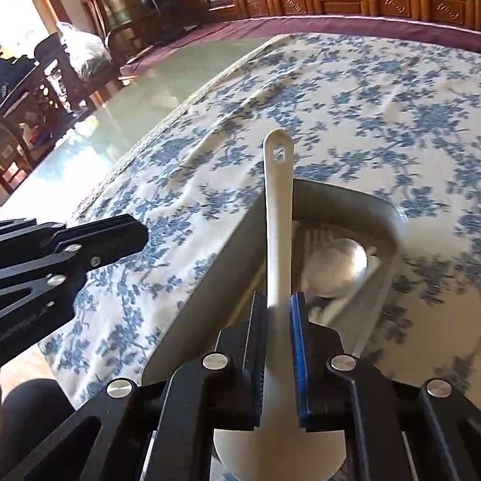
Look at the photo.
For the metal spoon at pixel (x=336, y=264), the width is 6 cm.
The distance of the grey metal tray at pixel (x=368, y=219) from the metal spoon at pixel (x=336, y=264) is about 5 cm.
The depth of the metal spoon at pixel (x=336, y=264) is 24 cm.
